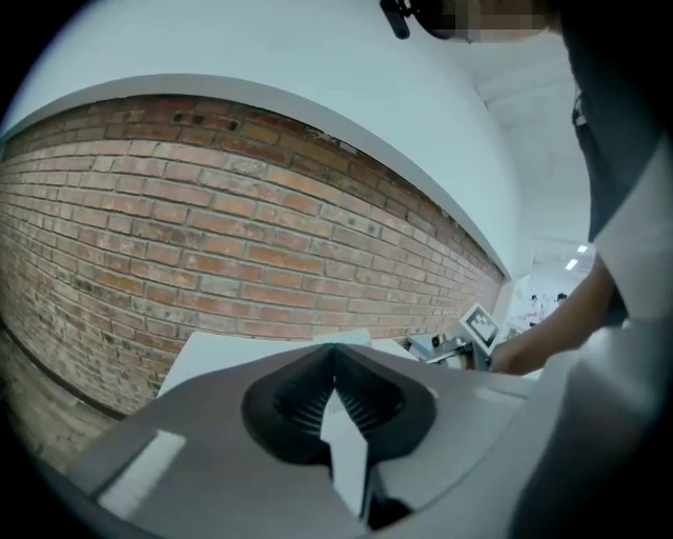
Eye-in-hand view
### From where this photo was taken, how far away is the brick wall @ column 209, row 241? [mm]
361 mm

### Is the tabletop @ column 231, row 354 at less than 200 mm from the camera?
no

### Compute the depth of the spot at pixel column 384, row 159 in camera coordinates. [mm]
447 mm

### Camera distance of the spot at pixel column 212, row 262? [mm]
373 mm

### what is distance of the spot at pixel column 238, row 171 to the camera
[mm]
355 mm

